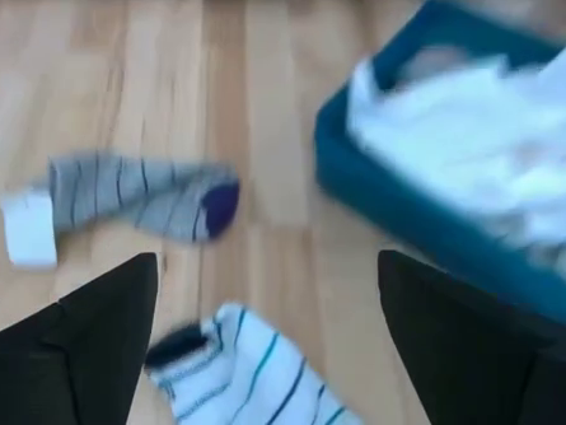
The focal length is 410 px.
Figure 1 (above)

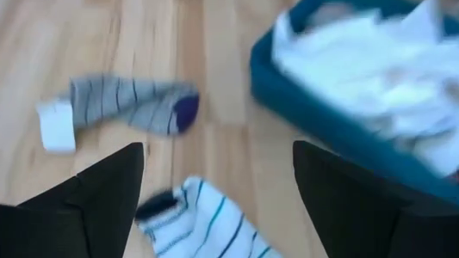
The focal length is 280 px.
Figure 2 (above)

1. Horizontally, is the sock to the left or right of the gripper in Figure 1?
left
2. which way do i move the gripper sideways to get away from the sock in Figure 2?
right
